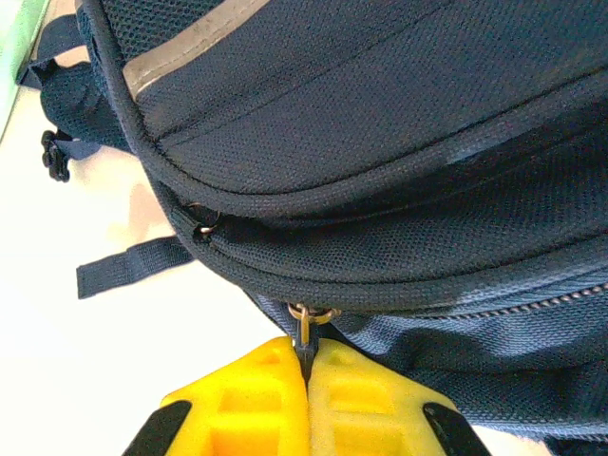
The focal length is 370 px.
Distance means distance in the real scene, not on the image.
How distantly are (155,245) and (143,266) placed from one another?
1.7 centimetres

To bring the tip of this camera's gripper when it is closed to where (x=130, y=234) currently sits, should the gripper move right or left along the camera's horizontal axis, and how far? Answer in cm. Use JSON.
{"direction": "left", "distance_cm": 12.4}

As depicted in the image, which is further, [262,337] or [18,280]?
[18,280]

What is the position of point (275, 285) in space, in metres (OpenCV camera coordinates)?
(-0.005, 0.012, 0.078)

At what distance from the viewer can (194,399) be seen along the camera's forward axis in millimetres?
64

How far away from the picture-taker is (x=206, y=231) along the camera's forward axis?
0.278 feet

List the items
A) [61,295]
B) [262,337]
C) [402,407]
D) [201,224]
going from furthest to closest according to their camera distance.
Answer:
[61,295]
[262,337]
[201,224]
[402,407]

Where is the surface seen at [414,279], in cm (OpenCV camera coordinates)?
(2.1, 1.0, 7.0)

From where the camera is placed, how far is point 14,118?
1.118 ft

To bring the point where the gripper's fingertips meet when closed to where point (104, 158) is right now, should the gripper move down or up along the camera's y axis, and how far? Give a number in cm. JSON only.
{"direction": "up", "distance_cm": 8.8}

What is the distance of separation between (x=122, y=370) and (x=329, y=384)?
0.23 meters

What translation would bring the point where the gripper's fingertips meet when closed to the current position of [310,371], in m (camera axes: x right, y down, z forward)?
(0.000, -0.005, -0.019)

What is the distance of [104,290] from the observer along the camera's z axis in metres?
0.26

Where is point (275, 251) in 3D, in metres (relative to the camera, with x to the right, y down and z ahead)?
(-0.006, 0.005, 0.079)

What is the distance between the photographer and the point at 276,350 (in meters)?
0.08

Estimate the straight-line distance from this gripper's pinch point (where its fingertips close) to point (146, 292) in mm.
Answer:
193

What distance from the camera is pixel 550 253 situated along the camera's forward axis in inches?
2.57

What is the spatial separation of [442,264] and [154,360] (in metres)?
0.23

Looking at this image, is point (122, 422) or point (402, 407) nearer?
point (402, 407)

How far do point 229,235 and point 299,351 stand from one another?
30mm

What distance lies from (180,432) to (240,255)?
0.120 feet

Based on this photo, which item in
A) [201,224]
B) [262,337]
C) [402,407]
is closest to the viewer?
[402,407]

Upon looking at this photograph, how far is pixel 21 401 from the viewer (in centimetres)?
28.7

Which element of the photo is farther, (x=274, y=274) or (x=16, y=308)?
(x=16, y=308)

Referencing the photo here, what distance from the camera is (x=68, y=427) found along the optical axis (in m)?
0.27

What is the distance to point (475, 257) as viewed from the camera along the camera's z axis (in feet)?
0.22

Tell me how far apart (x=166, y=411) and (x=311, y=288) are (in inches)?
1.30
